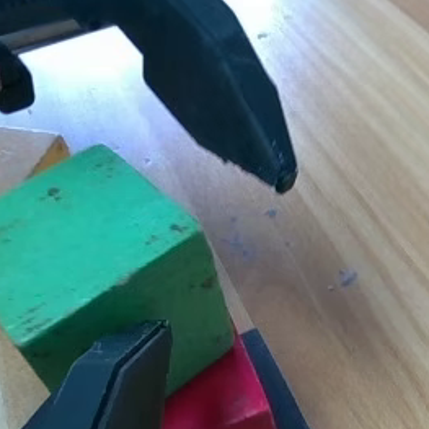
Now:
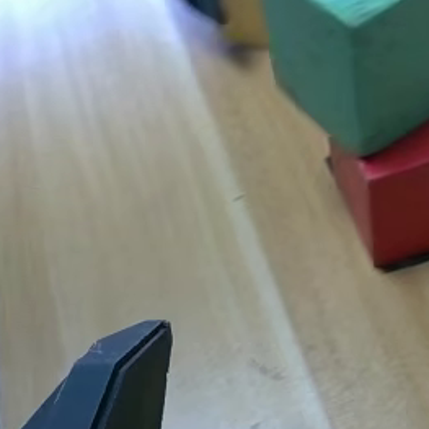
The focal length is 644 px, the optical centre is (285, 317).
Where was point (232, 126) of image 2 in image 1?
hidden
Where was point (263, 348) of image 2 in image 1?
out of view
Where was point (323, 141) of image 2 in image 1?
hidden
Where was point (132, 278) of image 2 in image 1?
out of view
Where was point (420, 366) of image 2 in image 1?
out of view
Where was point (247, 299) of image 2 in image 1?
out of view
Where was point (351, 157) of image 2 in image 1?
out of view
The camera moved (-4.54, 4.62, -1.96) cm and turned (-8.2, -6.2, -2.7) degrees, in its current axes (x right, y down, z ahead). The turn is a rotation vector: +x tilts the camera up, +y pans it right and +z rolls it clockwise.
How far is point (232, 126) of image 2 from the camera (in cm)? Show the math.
Same point in image 1: hidden, so can't triangulate
Depth by eye ≈ 23.9 cm
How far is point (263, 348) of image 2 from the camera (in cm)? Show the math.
Same point in image 1: out of view, so can't triangulate
Depth by eye ≈ 18.6 cm
